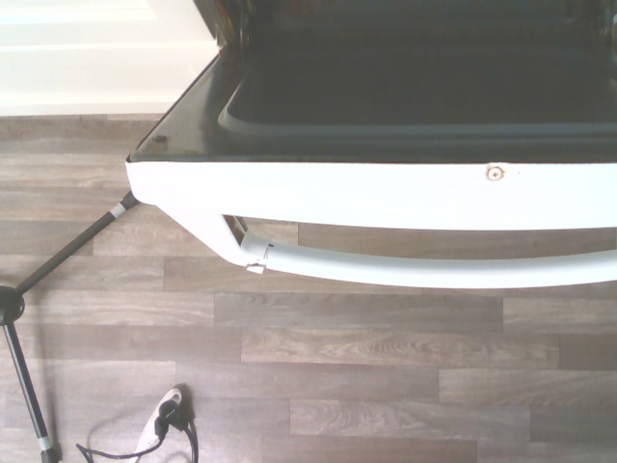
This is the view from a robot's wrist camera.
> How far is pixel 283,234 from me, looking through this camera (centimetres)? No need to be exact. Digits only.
117
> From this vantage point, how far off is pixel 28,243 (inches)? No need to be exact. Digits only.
46
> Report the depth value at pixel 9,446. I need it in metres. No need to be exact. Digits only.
1.13
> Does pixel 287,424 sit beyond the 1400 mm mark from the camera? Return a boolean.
False
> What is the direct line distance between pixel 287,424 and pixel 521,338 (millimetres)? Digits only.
473
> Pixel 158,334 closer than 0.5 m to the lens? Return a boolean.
False
